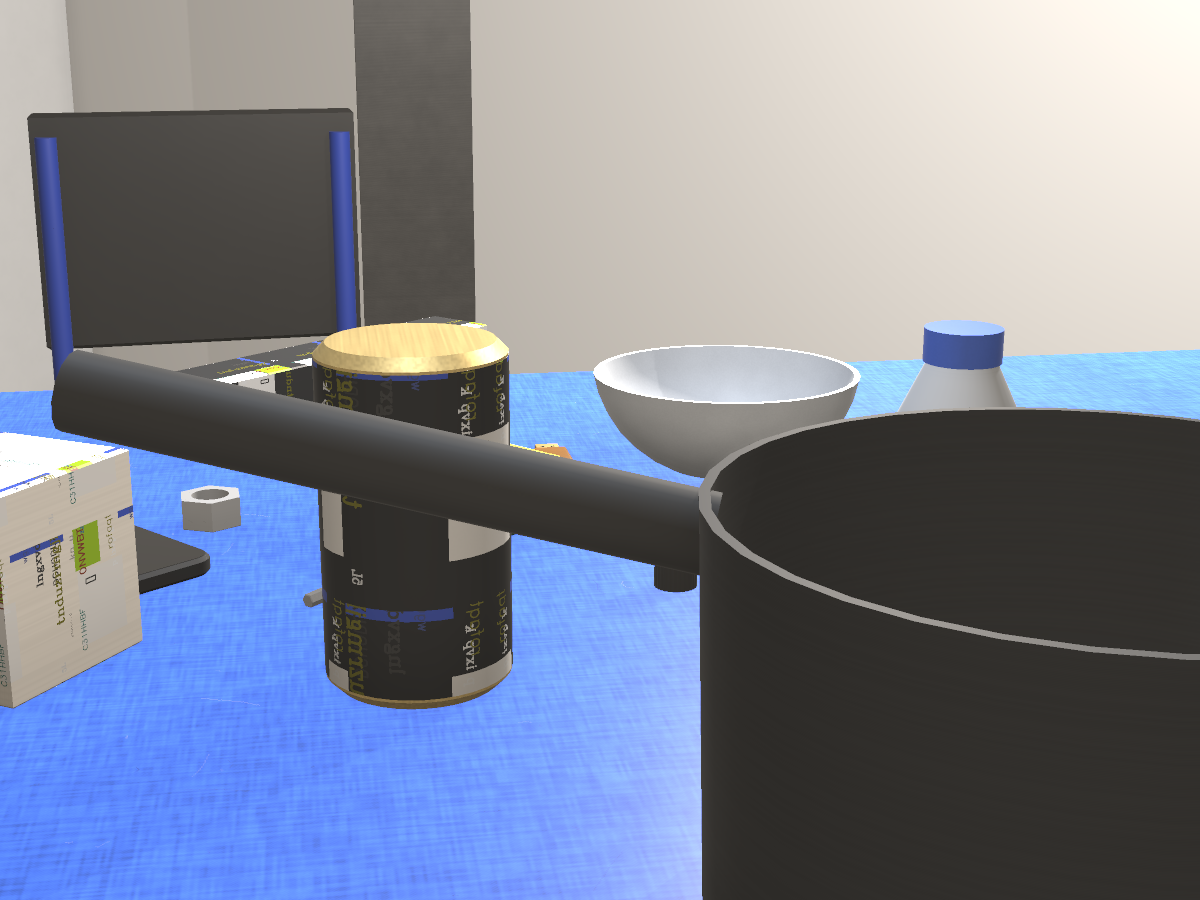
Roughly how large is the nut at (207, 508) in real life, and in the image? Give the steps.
True size ≈ 2.5 cm
Edges: (182, 510), (239, 507)
Size in pixels = √((239 - 182)² + (510 - 507)²) = 57 px
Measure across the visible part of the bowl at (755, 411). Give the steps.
True size ≈ 11.7 cm
Edges: (607, 411), (847, 411)
Size in pixels = 847 - 607 = 240 px
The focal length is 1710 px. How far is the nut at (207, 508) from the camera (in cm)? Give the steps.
Distance from the camera = focal length × true size / size in pixels = 1710 × 2.5 / 57 = 75.0 cm
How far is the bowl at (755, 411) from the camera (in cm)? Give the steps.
Distance from the camera = focal length × true size / size in pixels = 1710 × 11.7 / 240 = 83.4 cm
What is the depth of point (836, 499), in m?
0.501
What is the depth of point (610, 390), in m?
0.834
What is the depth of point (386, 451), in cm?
43.0
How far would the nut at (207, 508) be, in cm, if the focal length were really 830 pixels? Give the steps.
Distance from the camera = focal length × true size / size in pixels = 830 × 2.5 / 57 = 36.4 cm
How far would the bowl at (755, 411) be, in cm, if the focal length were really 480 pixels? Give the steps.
Distance from the camera = focal length × true size / size in pixels = 480 × 11.7 / 240 = 23.4 cm
